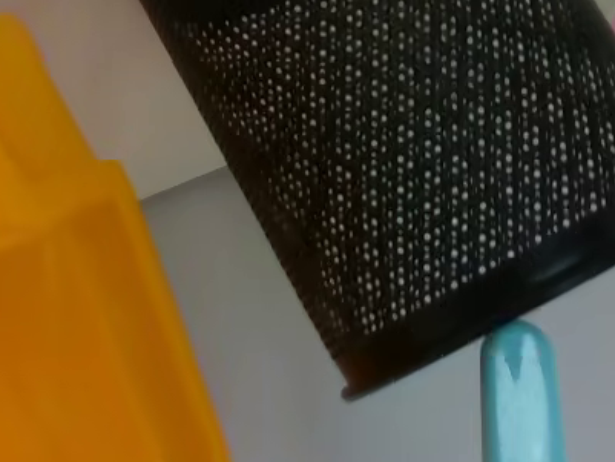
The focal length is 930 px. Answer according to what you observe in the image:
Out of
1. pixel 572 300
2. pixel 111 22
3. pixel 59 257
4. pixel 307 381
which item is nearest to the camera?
pixel 59 257

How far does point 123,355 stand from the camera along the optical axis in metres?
0.142

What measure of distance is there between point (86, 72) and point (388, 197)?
4.24 inches

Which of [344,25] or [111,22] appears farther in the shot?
[111,22]

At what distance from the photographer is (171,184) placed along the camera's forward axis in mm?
358

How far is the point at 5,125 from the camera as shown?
0.428ft

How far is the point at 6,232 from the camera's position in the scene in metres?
0.128

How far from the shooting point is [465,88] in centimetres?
15.6

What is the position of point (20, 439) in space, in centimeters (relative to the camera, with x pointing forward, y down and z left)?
(30.4, 6.8, 9.3)

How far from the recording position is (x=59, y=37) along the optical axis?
0.211m

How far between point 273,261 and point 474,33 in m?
0.243

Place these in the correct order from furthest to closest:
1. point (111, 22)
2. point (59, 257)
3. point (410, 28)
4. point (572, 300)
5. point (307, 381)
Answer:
point (572, 300) > point (307, 381) > point (111, 22) > point (410, 28) > point (59, 257)

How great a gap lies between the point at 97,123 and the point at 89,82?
0.029 m

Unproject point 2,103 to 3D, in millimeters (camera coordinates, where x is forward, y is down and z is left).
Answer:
(132, -18, 43)

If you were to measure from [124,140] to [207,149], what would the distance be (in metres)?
0.053

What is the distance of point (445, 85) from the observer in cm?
15.7

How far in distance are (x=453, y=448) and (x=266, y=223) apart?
234mm

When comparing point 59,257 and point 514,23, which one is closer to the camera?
point 59,257

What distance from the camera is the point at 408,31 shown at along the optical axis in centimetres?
15.8

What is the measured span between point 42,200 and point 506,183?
7.4cm

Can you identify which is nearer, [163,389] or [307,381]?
[163,389]

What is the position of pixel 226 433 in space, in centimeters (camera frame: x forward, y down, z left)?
(36.1, 7.9, 3.2)

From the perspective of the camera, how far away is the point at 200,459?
150 mm
